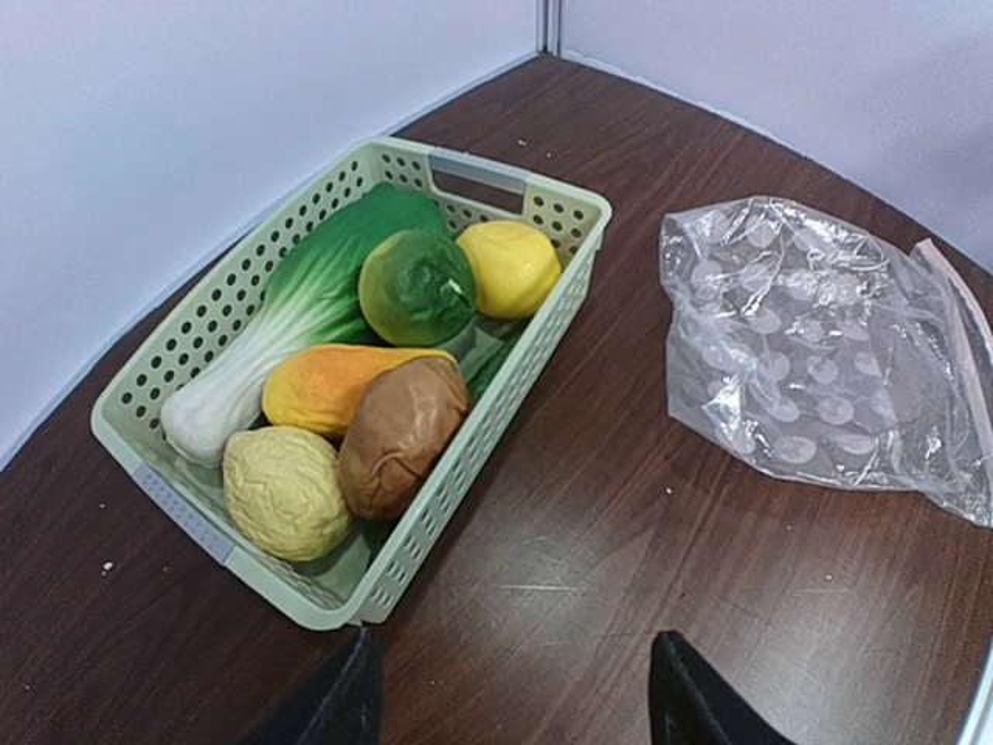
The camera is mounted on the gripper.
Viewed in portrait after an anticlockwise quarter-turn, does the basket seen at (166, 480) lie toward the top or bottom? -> bottom
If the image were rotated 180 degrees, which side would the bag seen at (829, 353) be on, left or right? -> left
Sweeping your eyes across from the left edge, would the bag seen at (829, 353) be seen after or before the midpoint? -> after
